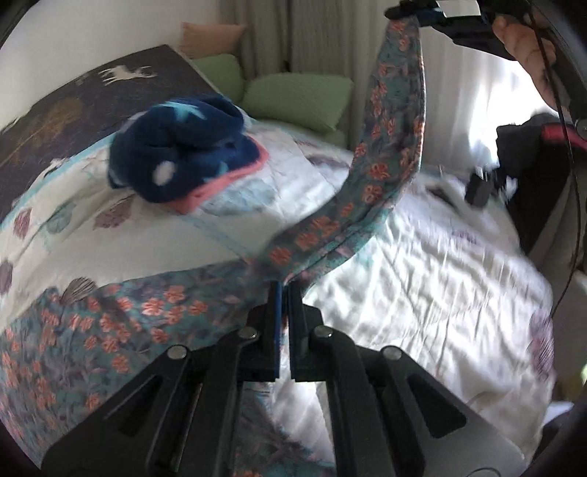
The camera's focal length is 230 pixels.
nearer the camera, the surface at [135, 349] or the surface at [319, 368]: the surface at [319, 368]
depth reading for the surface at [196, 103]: 229 millimetres
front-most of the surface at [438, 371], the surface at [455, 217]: the surface at [438, 371]
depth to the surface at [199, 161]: 253 millimetres
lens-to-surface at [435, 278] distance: 177 millimetres
